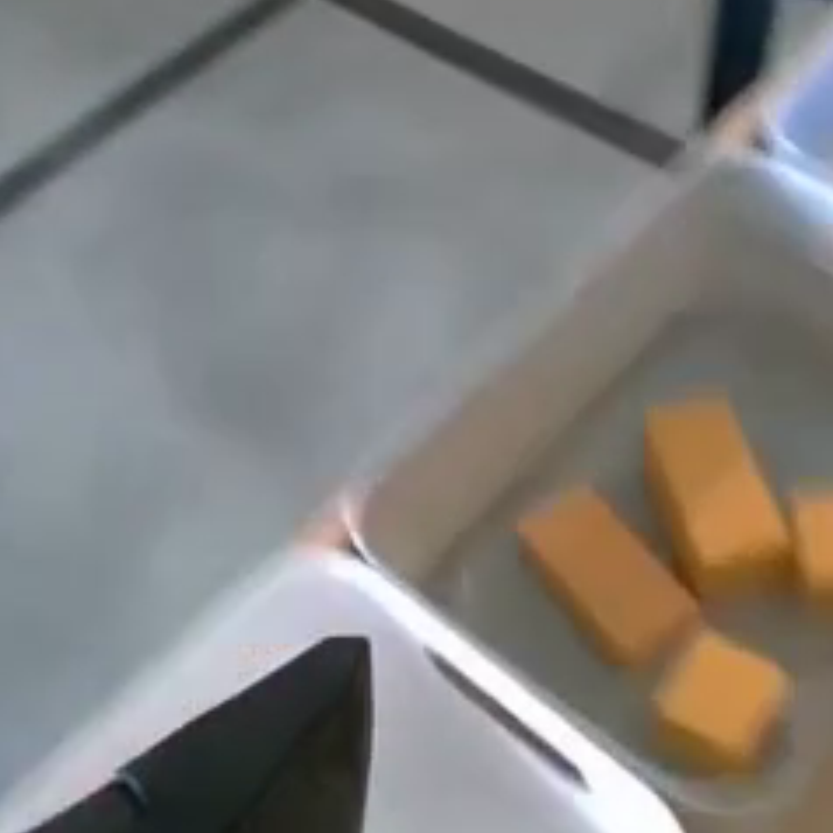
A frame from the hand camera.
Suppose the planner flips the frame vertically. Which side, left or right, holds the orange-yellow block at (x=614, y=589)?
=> right
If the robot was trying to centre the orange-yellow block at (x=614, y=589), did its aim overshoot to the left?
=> yes
